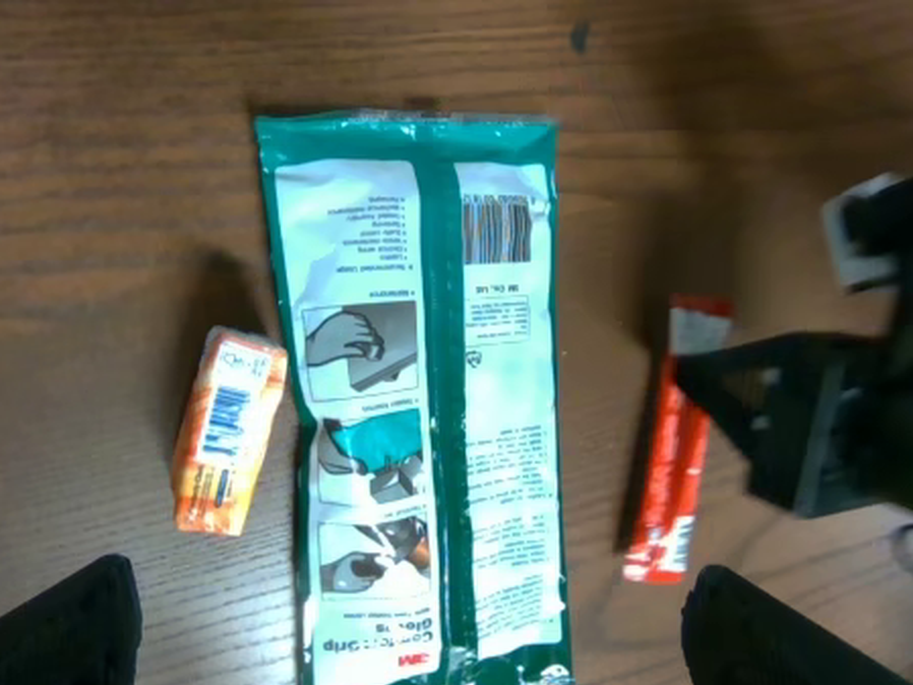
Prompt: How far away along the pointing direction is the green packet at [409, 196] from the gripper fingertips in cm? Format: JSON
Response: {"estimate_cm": 21.6}

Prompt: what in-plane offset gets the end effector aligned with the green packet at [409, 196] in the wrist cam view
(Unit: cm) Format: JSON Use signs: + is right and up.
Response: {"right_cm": -0.5, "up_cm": 1.3}

